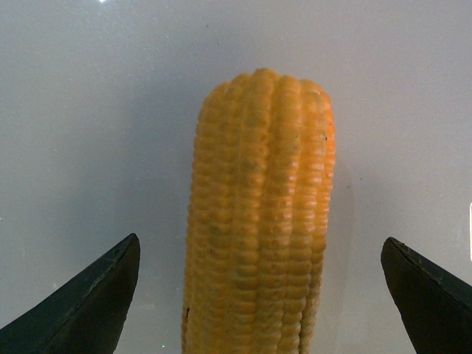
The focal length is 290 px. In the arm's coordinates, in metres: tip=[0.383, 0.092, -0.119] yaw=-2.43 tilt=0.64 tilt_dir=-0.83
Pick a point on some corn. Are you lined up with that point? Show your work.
Corn: at (258, 169)
Where the gripper would land, going straight down: (259, 246)
Error right in the picture ≈ -0.001 m
Error up in the picture ≈ 0.023 m
Picture right, in the arm's axes = (cos(yaw), sin(yaw)) = (cos(-2.43), sin(-2.43)) = (-0.757, -0.653)
Picture up, in the arm's axes = (-sin(yaw), cos(yaw)) = (0.653, -0.757)
Move = error right × picture right + error up × picture up = -0.001 × (-0.757, -0.653) + 0.023 × (0.653, -0.757) = (0.016, -0.017) m
New position = tip + move = (0.383, 0.092) + (0.016, -0.017) = (0.399, 0.075) m
Length of the move = √(0.016² + (-0.017)²) = 0.023 m
Lined up (within 0.02 m)? 0.023 ≥ 0.02, so no
